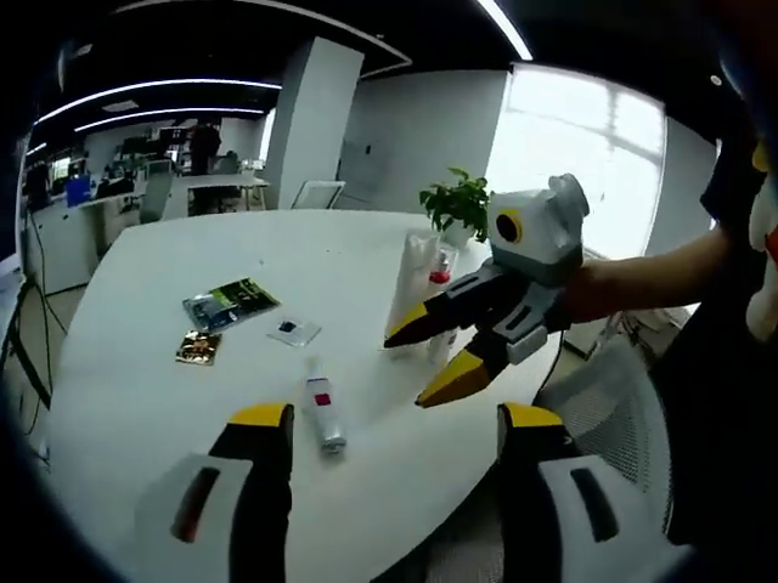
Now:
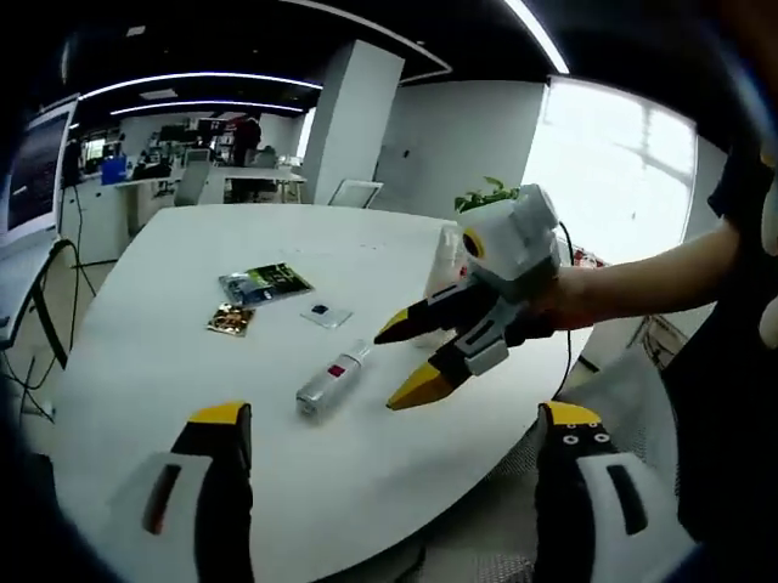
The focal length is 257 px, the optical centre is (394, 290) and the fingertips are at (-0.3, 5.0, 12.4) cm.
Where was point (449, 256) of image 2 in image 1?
[414, 265]
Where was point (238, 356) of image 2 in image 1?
[208, 387]
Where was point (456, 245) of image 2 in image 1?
[423, 252]
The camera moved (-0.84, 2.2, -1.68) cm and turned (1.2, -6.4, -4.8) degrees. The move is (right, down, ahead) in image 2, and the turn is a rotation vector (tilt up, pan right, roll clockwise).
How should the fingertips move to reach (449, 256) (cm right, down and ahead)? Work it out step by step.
Match in image 1: (414, 265)
Lens distortion: small
Without the rotation = (414, 265) rotated by (-1.2, 6.4, 4.8) degrees = (445, 273)
Parallax in y = 273 - 256 = 17 px
Pixels from centre = 273 - 290 = -17 px
Depth = (focal length × move down - pixels from centre × move ahead) / parallax = (257 × 2.2 - (-17) × (-1.68)) / 17 = (565.4 - 28.56) / 17 = 536.84 / 17 = 31.6 cm
Right of the camera ≈ 6.9 cm
Down from the camera ≈ -4.3 cm
Offset = (right, down, depth) - fingertips = (6.9, -4.3, 31.6) - (-0.3, 5.0, 12.4) = (7.2, -9.3, 19.2) cm
Between the fingers? no
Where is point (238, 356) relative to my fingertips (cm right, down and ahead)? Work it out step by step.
Match in image 1: (208, 387)
Lens distortion: too large to triangulate
Estimated depth ≈ 27.2 cm
Right of the camera ≈ -19.4 cm
Down from the camera ≈ 8.2 cm
Offset = (right, down, depth) - fingertips = (-19.4, 8.2, 27.2) - (-0.3, 5.0, 12.4) = (-19.1, 3.2, 14.8) cm
Between the fingers? no
